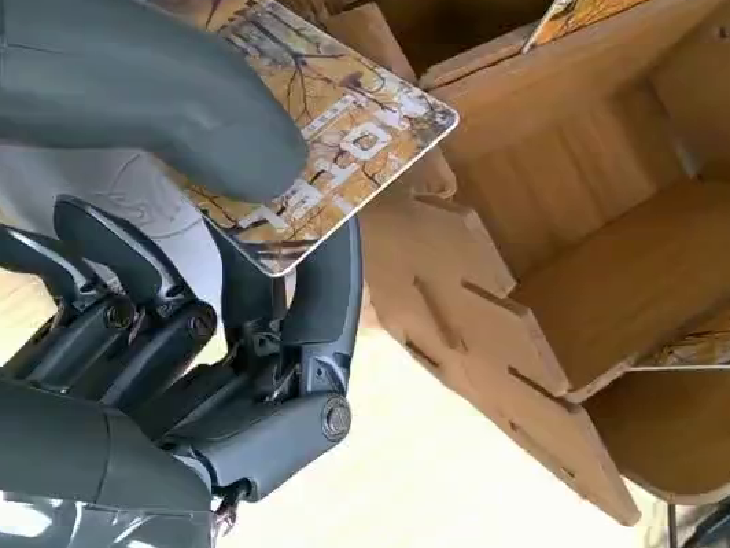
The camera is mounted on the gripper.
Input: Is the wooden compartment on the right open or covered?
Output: It's open, so I can see down inside it.
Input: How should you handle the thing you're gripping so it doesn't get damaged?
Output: I should pinch it gently near the edge and avoid bending it or scratching its printed face.
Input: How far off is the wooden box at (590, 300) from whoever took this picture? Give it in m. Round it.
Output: roughly 0.17 m
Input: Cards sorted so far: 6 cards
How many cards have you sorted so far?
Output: I've sorted 6 cards so far.
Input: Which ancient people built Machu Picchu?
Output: The Inca
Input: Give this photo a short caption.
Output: Robot hand holding a printed card
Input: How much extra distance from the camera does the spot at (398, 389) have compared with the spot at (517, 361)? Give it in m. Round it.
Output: roughly 0.13 m
